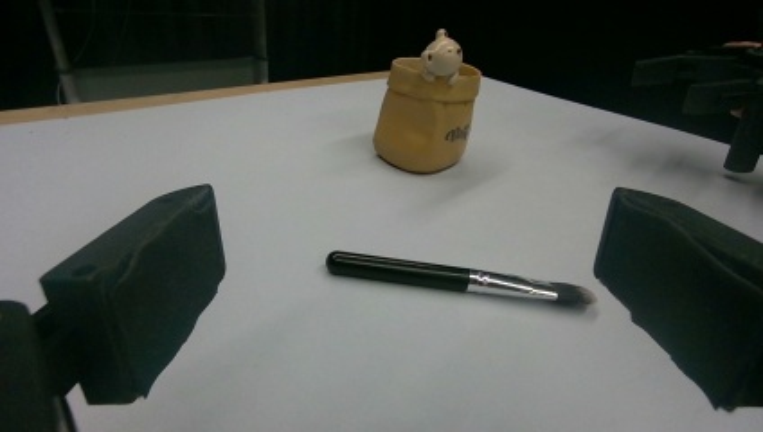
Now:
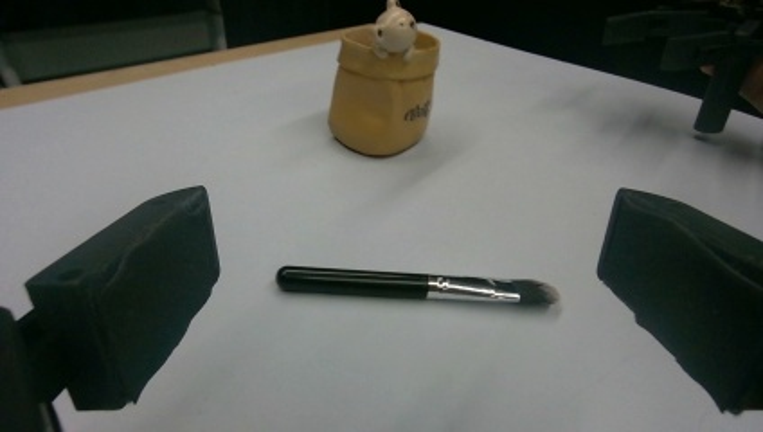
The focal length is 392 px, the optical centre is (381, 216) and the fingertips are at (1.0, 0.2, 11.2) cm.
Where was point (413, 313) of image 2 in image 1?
[453, 305]
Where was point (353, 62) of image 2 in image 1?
[402, 84]
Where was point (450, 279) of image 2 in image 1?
[490, 275]
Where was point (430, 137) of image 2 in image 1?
[468, 161]
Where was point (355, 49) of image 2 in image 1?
[405, 73]
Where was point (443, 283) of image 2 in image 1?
[483, 277]
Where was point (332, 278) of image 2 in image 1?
[378, 264]
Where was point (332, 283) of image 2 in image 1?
[378, 269]
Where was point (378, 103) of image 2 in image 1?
[422, 122]
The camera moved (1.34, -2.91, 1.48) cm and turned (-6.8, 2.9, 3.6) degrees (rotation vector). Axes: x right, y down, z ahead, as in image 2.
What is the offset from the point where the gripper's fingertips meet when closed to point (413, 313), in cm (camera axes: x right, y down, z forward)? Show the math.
Same point in image 1: (453, 305)
Lens distortion: small
Corrected for the turn = (453, 305) rotated by (6.8, -2.9, -3.6) degrees = (435, 253)
Parallax in y = 253 − 313 = -60 px
Pixels from centre = 253 − 216 = 37 px
Depth = (focal length × move down − pixels from centre × move ahead) ÷ parallax = (392 × (-2.91) − 37 × 1.48) ÷ (-60) = (-1140.72 − 54.76) ÷ (-60) = -1195.48 ÷ (-60) = 19.9 cm
Right of the camera = (x − centre x) × depth ÷ focal length = (413 − 381) × 19.9 ÷ 392 = 1.6 cm
Down from the camera = (y − centre y) × depth ÷ focal length = (313 − 216) × 19.9 ÷ 392 = 4.9 cm
From the fingertips = (right, down, depth) − fingertips = (1.6, 4.9, 19.9) − (1.0, 0.2, 11.2) = (0.6, 4.7, 8.7) cm
Between the fingers? no
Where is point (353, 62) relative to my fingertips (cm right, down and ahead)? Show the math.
Same point in image 1: (402, 84)
Lens distortion: small
Corrected for the turn = (402, 84) rotated by (6.8, -2.9, -3.6) degrees = (372, 29)
Parallax in y = 29 − 62 = -33 px
Pixels from centre = 29 − 216 = -187 px
Depth = (focal length × move down − pixels from centre × move ahead) ÷ parallax = (392 × (-2.91) − (-187) × 1.48) ÷ (-33) = (-1140.72 − (-276.76)) ÷ (-33) = -863.96 ÷ (-33) = 26.2 cm
Right of the camera = (x − centre x) × depth ÷ focal length = (353 − 381) × 26.2 ÷ 392 = -1.9 cm
Down from the camera = (y − centre y) × depth ÷ focal length = (62 − 216) × 26.2 ÷ 392 = -10.3 cm
From the fingertips = (right, down, depth) − fingertips = (-1.9, -10.3, 26.2) − (1.0, 0.2, 11.2) = (-2.9, -10.5, 15.0) cm
Between the fingers? no
